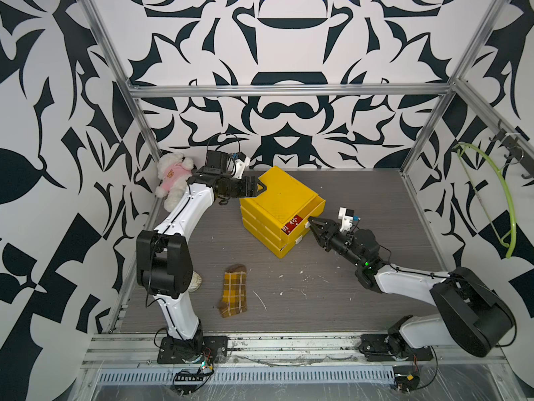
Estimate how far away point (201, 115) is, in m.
1.041
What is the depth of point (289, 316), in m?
0.823
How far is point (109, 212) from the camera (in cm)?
87.1
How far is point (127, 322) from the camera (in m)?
0.814
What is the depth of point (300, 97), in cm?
99.2
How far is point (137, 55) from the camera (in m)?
0.863
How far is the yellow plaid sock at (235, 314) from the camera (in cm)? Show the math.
Edge pixels: (223, 318), (247, 310)
Physical size ≈ 7.7 cm
Size in the image = √((247 - 223)² + (318 - 310)²) = 25 px
Focal length ≈ 250 px
Distance from the camera = focal length · physical size / size in the image = 250 · 7.7 / 25 = 77.0 cm
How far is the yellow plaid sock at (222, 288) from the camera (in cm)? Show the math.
Edge pixels: (219, 307), (224, 268)
Physical size ≈ 13.1 cm
Size in the image = √((224 - 219)² + (307 - 268)²) = 39 px
Distance from the camera = focal length · physical size / size in the image = 250 · 13.1 / 39 = 84.0 cm
